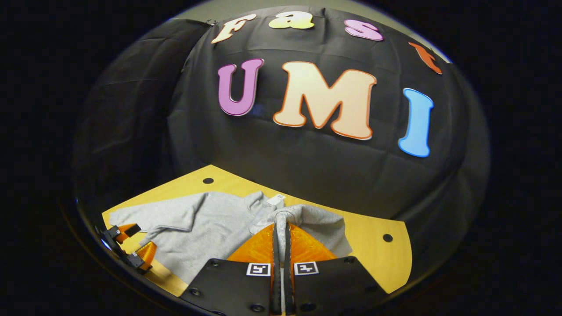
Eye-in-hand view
Does pixel (258, 59) appear deeper in the image than pixel (206, 77)? -> no
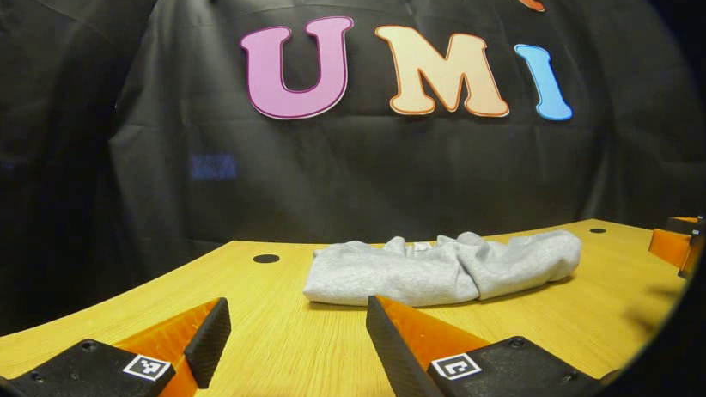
Does pixel (453, 186) appear deeper in the image than pixel (279, 383)? -> yes
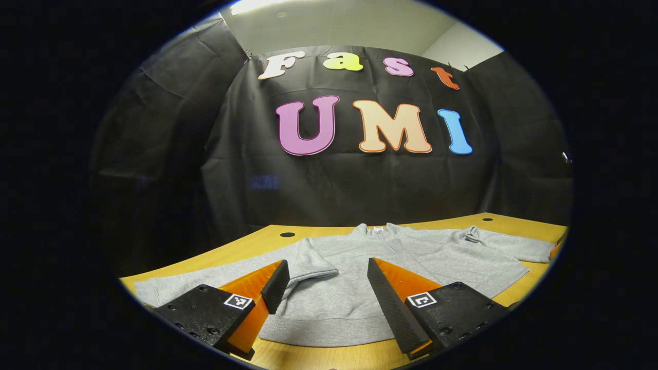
Does pixel (437, 292) appear deeper in the image than pixel (464, 153)? -> no
